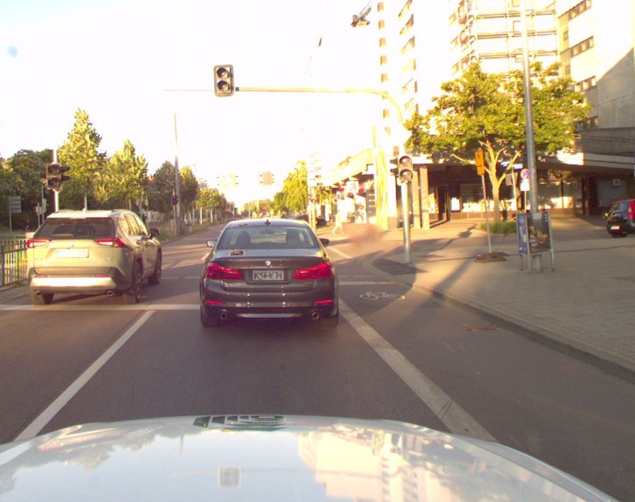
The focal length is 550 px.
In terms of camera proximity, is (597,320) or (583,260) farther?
(583,260)

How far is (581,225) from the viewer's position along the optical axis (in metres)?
35.1

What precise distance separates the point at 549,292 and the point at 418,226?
31.3 meters

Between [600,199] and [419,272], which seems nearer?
[419,272]

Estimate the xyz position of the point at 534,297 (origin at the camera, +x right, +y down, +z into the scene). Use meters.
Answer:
(3.19, 0.66, 9.15)

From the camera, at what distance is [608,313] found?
778 centimetres

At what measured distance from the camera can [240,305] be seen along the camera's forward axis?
6.59 meters

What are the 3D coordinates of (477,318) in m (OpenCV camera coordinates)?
(2.16, 0.91, 8.34)

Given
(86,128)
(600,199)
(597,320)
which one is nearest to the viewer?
(597,320)

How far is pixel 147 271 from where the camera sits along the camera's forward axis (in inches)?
416

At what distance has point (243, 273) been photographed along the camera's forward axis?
21.4 feet

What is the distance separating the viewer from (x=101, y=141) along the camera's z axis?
24.8m

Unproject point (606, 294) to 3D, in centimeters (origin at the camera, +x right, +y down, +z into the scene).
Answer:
(418, 59, 910)

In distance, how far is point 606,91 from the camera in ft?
166

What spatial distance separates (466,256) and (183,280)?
8416mm

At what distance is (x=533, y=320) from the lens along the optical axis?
7.50m

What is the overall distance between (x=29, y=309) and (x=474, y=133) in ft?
89.6

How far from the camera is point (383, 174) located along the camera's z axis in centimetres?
4294

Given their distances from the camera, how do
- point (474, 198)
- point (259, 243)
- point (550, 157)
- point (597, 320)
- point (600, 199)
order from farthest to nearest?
point (474, 198) > point (600, 199) > point (550, 157) > point (597, 320) > point (259, 243)

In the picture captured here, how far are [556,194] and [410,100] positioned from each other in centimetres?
3558

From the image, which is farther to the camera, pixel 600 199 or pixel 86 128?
pixel 600 199

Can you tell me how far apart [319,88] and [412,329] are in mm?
10498

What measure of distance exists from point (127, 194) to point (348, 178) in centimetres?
3346
